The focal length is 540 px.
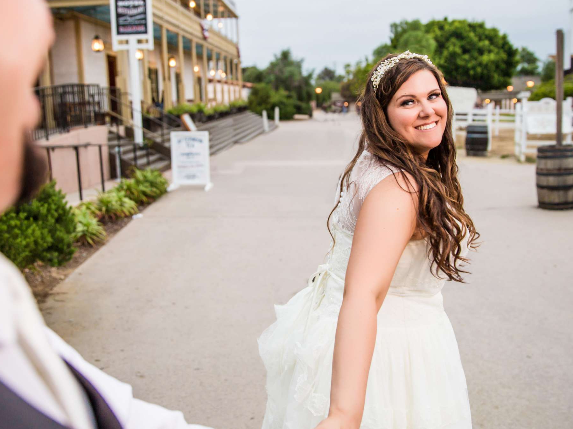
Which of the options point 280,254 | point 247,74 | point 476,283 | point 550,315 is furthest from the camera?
point 247,74

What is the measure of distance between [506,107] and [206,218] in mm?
61598

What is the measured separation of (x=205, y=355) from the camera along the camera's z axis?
13.4 feet

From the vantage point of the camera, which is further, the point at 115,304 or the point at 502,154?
the point at 502,154

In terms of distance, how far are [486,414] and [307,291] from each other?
1783 millimetres

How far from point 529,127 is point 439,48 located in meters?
40.3

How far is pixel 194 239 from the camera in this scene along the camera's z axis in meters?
7.27

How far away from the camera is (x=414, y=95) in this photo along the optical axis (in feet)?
6.38

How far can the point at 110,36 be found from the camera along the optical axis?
20420 mm

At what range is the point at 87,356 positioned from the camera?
4.02 metres

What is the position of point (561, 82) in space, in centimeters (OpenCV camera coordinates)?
(455, -219, 890)

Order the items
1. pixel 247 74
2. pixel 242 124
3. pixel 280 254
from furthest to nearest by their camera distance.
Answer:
pixel 247 74, pixel 242 124, pixel 280 254

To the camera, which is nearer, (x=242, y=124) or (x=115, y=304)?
(x=115, y=304)

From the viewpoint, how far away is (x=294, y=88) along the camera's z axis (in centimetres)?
6123

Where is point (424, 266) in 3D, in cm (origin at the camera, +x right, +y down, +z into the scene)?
(49, 19, 193)

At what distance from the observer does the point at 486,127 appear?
17008 mm

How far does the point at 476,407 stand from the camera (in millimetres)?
3419

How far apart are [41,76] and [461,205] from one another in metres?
18.2

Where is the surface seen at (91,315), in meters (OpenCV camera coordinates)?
(-1.74, 0.90, 4.75)

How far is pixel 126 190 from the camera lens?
9.53 meters

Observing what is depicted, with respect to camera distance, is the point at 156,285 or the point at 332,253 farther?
the point at 156,285

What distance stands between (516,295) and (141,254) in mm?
4266

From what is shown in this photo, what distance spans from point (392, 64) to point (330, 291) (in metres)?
0.91
